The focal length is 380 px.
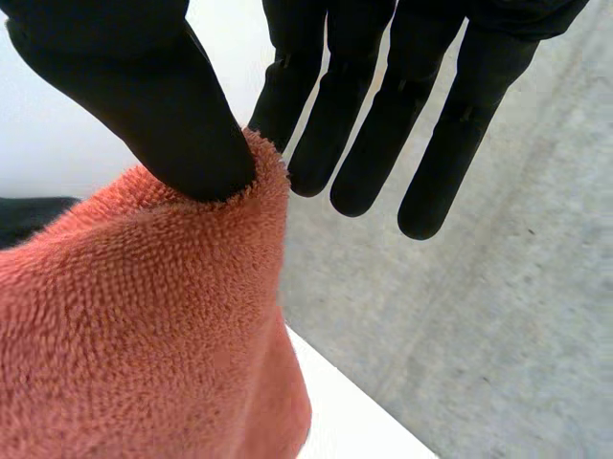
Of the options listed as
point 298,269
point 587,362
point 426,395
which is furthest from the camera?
point 298,269

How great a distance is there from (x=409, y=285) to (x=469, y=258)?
0.123 meters

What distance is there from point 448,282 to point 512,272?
4.27 inches

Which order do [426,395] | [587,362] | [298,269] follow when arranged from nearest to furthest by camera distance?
1. [587,362]
2. [426,395]
3. [298,269]

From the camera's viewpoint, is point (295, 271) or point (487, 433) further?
point (295, 271)

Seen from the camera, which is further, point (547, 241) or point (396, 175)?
point (396, 175)

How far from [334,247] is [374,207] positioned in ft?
0.408

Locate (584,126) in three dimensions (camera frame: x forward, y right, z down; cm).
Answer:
(60.9, 45.9, -16.3)

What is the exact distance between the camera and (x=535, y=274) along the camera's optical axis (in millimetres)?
623

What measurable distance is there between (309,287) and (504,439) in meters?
0.453

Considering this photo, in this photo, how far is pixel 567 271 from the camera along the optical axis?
1.966 ft

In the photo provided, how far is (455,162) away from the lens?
0.117 metres

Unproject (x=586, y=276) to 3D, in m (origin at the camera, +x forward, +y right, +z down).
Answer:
(0.585, 0.444, 0.079)

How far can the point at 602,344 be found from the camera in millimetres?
565

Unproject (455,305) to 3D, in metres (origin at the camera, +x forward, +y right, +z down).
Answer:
(0.687, 0.278, 0.145)

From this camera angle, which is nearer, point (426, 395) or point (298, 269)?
point (426, 395)

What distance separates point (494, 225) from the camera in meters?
0.665

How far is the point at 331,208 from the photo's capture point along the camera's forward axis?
847mm

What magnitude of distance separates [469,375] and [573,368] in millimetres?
155

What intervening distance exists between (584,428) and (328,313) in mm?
469

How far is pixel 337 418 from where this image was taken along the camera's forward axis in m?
0.647

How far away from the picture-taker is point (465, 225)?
0.692 m

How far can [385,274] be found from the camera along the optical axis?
2.507 ft
